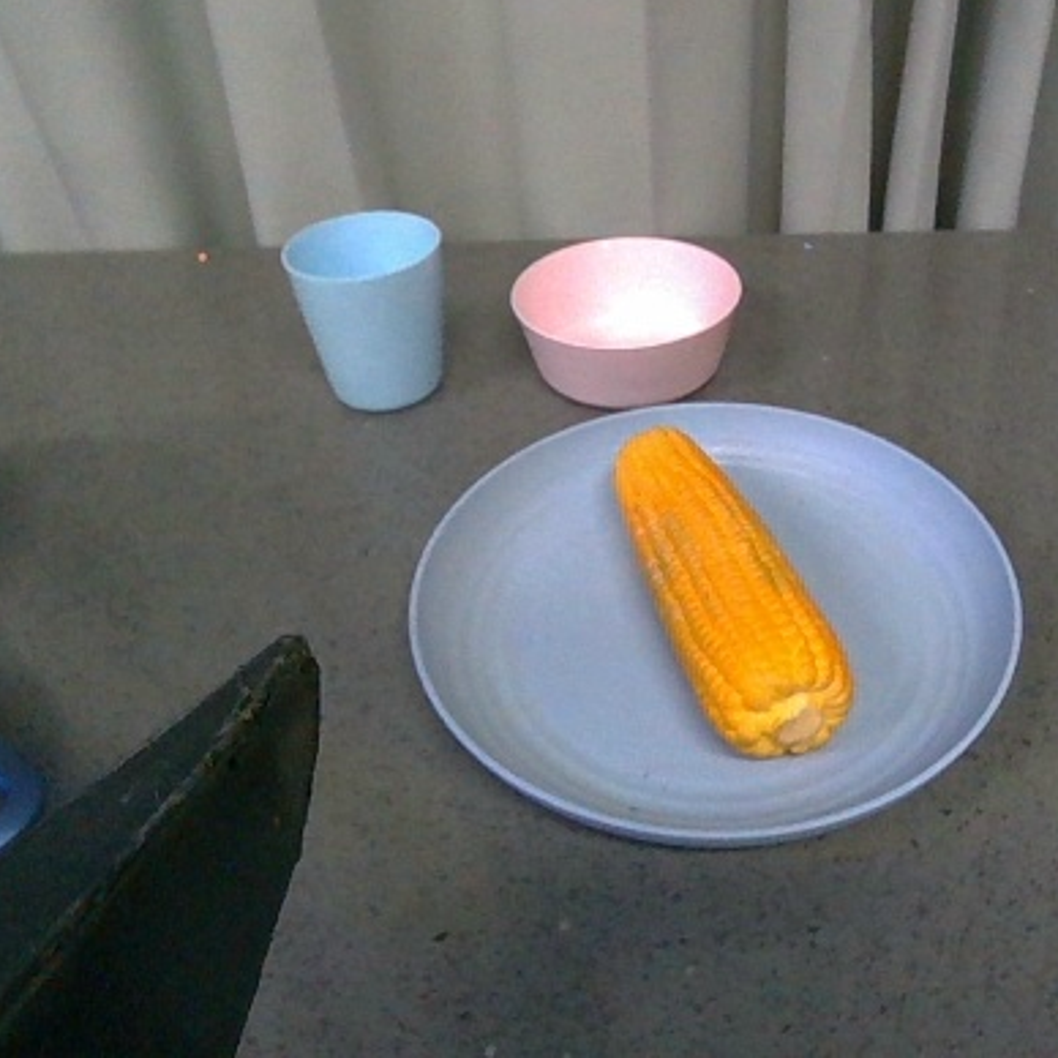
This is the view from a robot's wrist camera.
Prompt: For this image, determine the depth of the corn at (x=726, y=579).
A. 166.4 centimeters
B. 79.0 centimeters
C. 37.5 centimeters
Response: C

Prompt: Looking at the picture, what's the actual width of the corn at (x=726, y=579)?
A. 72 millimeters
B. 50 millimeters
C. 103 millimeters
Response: B

